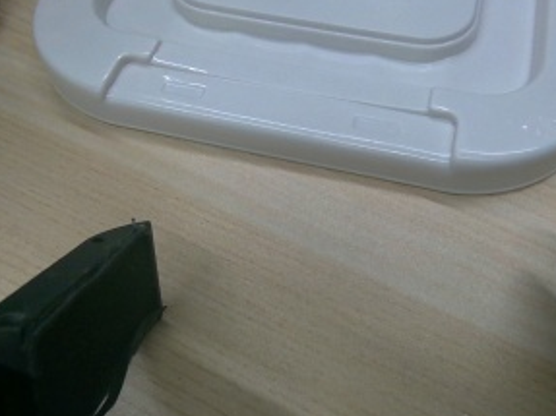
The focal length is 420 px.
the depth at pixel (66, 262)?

7.2 centimetres

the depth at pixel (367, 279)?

9.9 centimetres

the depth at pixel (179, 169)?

11.9 centimetres

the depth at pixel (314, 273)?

10.1 centimetres

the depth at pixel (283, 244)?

10.5 centimetres

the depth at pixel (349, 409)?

8.6 centimetres

